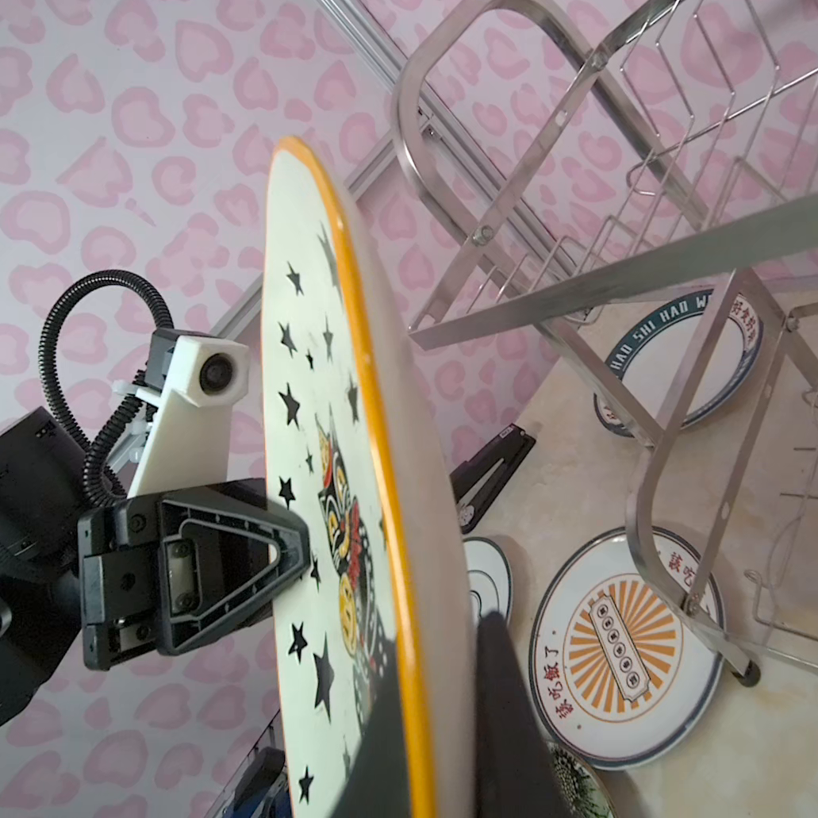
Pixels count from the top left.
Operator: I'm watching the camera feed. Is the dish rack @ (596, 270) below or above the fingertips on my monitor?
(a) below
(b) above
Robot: b
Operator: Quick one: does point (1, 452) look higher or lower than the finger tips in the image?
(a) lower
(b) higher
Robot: b
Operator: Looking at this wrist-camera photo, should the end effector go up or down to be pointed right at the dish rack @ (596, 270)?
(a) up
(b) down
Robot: a
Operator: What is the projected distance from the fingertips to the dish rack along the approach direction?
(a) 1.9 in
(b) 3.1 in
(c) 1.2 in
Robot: b
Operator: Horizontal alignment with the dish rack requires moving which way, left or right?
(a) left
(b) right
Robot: b
